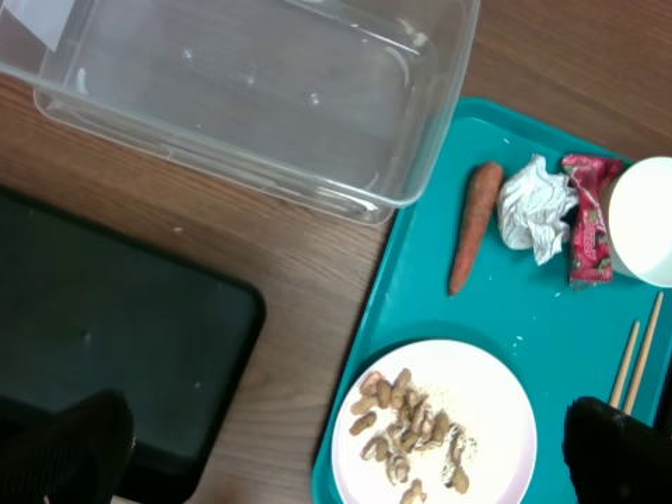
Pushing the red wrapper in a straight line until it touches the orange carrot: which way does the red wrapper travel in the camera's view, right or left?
left
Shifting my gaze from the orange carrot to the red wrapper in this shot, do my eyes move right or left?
right
